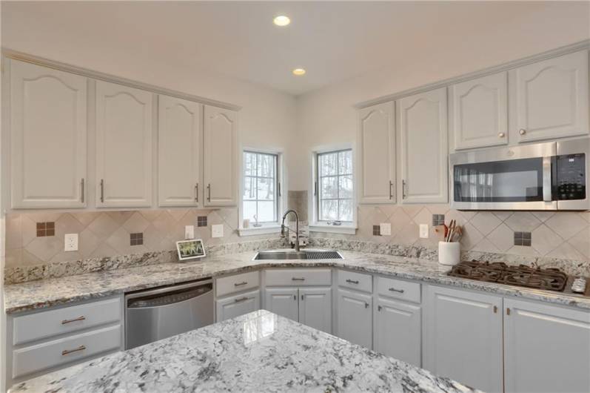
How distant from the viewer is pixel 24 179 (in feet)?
6.00

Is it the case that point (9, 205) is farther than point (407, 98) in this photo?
No

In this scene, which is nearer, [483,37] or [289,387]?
[289,387]

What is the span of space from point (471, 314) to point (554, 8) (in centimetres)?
203

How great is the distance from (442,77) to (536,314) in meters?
1.85

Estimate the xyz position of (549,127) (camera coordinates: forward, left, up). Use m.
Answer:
(1.93, -1.54, 0.42)

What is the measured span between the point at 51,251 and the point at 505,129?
3.17 meters

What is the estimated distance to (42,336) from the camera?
1.67 metres

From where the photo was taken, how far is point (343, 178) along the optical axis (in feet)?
11.6

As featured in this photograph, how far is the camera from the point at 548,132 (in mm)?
1933

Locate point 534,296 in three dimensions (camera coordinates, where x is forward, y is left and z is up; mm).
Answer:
(1696, -1273, -530)

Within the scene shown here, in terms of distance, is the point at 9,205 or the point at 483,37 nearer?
the point at 9,205

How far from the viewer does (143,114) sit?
2324 millimetres

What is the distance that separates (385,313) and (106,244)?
2175mm

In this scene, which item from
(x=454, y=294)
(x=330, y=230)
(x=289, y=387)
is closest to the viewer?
(x=289, y=387)

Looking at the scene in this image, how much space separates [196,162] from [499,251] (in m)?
2.43

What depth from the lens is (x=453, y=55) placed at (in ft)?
8.40

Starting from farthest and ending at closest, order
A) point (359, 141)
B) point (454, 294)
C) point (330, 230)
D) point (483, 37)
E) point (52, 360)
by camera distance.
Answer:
point (330, 230)
point (359, 141)
point (483, 37)
point (454, 294)
point (52, 360)

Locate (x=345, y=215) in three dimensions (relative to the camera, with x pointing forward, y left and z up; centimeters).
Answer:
(350, -55, -21)

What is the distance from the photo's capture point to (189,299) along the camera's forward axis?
2.19 m

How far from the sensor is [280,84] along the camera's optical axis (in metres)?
3.46

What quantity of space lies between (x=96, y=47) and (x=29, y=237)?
4.68 ft

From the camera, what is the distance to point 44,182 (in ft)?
6.22
